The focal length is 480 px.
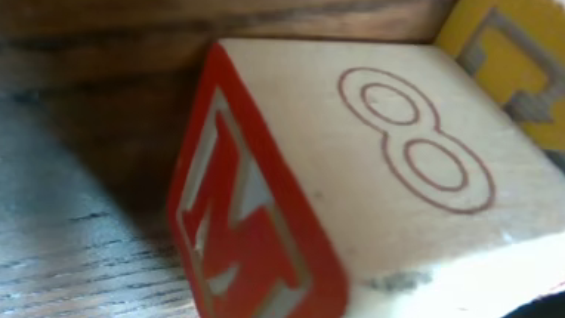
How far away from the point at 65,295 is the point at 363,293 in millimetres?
59

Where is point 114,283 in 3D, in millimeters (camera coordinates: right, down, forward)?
(-29, 21, 79)

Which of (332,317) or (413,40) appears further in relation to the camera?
(413,40)

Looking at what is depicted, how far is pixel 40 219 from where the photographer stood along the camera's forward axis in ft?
0.194

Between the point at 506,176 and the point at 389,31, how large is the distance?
22mm

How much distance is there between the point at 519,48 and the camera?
5.4cm

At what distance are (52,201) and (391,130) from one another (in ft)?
0.135

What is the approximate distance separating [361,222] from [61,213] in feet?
0.134

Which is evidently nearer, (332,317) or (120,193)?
(332,317)

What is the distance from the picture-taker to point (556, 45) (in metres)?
0.051

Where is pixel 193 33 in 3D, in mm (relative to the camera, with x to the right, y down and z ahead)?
(-9, -12, 48)

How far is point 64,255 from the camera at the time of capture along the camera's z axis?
6.7 centimetres

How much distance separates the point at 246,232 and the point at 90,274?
4.0 centimetres

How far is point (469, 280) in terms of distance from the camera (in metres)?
0.041

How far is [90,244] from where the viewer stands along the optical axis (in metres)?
0.067

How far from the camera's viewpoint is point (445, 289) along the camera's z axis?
0.132 feet

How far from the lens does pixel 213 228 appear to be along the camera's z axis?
52 millimetres

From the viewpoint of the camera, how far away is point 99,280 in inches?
2.99

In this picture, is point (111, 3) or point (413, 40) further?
point (413, 40)

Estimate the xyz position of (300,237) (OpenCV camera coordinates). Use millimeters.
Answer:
(1, 6, 39)

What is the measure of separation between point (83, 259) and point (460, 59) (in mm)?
59
